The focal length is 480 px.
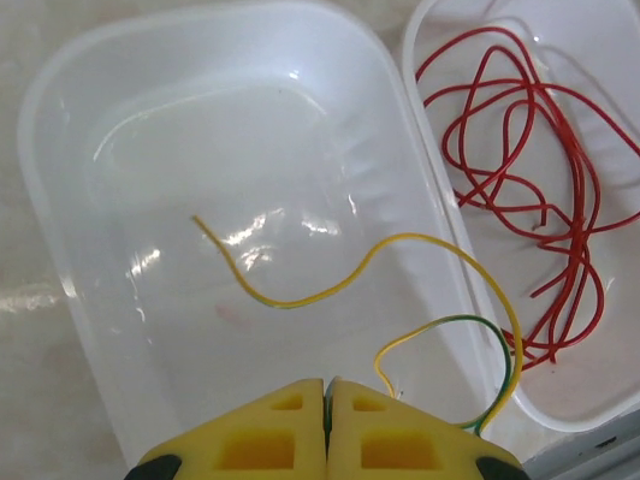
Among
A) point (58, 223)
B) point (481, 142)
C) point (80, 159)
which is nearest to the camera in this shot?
point (58, 223)

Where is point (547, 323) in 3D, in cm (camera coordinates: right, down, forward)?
(15.2, 5.5, 31.4)

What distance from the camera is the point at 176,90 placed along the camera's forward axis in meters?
0.246

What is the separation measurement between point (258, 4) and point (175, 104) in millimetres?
74

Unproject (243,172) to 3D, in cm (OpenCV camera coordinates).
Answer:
(-4.2, -3.7, 25.8)

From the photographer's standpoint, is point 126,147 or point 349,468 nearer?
point 349,468

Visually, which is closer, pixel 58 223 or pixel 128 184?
pixel 58 223

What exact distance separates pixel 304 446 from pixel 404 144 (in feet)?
0.611

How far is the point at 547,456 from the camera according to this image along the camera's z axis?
313 millimetres

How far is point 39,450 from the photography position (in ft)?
0.748

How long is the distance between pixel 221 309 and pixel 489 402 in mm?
147

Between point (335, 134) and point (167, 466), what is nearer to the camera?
point (167, 466)

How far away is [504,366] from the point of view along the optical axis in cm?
23.9

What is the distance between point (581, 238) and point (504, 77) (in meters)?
0.120

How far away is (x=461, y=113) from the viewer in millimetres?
302

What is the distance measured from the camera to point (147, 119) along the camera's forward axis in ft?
0.801

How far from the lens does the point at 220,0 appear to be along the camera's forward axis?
26.2 centimetres

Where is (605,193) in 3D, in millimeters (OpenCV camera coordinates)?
(199, -33, 325)

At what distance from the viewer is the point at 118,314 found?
0.779 ft

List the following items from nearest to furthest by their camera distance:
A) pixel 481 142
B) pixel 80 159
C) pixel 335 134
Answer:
1. pixel 80 159
2. pixel 335 134
3. pixel 481 142

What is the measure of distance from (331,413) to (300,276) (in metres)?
0.188

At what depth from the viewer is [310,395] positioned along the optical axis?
8.5 cm

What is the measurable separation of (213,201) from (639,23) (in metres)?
0.269
